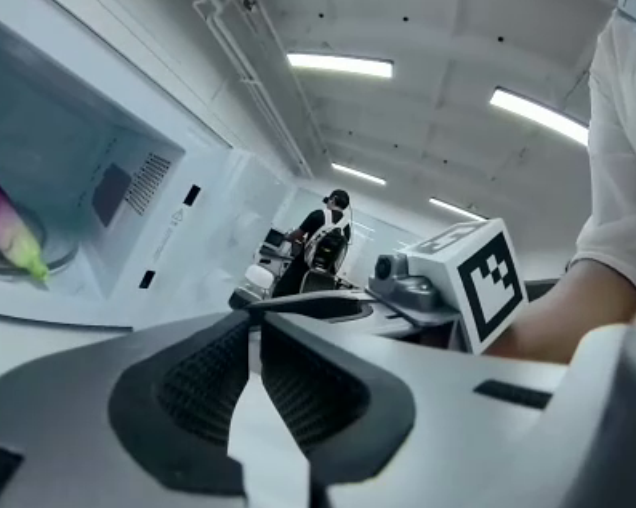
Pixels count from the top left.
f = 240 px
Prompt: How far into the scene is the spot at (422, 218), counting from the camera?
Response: Roughly 562.3 cm from the viewpoint.

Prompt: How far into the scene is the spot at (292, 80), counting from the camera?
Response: Roughly 339.9 cm from the viewpoint.

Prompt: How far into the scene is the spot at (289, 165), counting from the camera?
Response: Roughly 574.0 cm from the viewpoint.

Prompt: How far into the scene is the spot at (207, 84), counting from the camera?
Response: Roughly 255.7 cm from the viewpoint.

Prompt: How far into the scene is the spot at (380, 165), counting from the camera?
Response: Roughly 580.6 cm from the viewpoint.

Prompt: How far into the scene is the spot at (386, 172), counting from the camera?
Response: Roughly 599.9 cm from the viewpoint.

